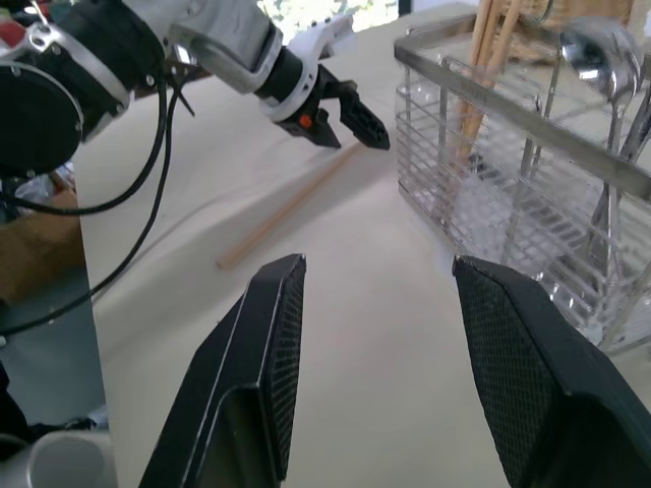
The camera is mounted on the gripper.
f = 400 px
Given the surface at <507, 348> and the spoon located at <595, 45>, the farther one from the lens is the spoon located at <595, 45>.
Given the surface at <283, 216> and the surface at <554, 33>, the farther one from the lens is the surface at <283, 216>.
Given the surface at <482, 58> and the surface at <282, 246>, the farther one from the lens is the surface at <282, 246>.
